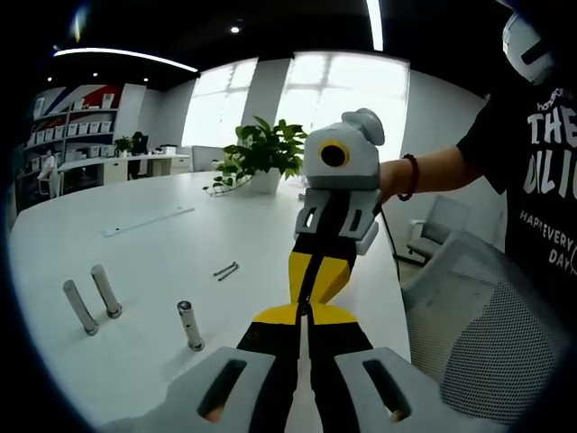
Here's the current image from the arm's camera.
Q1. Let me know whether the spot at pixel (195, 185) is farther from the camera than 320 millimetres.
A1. yep

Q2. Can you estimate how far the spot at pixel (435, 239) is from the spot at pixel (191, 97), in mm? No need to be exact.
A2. 5293

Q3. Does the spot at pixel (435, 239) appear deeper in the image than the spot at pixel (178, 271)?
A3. yep

